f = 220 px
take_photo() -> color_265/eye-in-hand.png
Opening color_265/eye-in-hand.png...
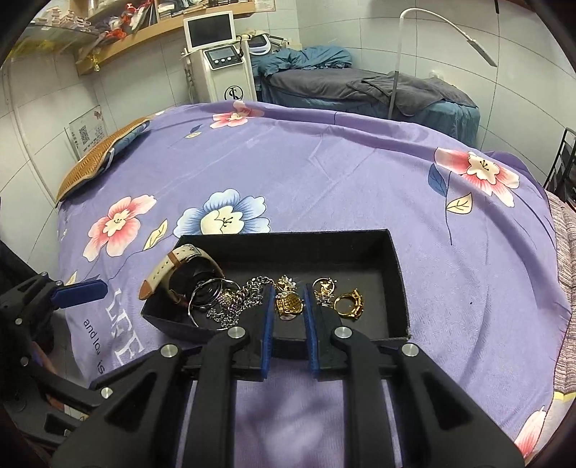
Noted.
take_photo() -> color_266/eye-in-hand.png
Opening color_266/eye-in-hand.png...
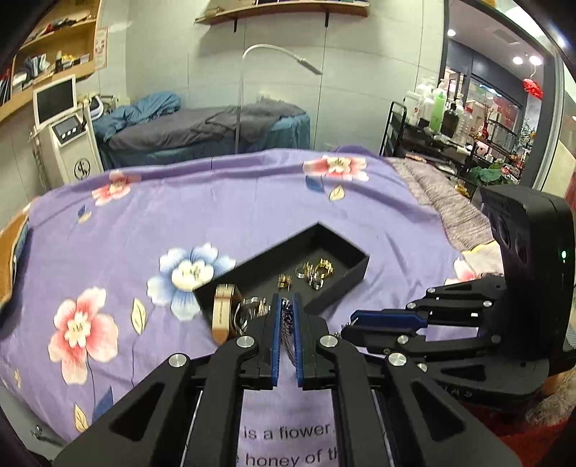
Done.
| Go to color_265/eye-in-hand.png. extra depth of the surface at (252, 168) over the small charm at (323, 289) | 188 mm |
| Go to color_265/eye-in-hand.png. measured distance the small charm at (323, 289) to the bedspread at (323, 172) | 201 mm |
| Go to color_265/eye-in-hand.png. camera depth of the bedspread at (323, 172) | 320 mm |
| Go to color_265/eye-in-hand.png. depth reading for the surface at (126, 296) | 197 mm |
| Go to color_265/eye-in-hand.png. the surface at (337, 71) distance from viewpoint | 1251 mm |
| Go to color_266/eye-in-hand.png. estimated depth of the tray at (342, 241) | 288 mm |
